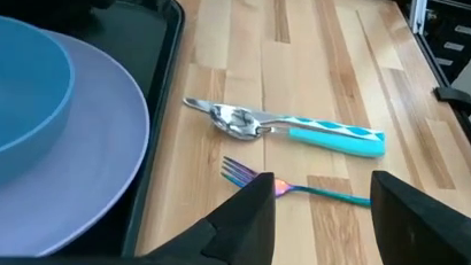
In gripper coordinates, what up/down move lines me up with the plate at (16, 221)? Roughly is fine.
4 in down
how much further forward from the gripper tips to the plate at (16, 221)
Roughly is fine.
5 in
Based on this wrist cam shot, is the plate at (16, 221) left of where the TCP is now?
yep
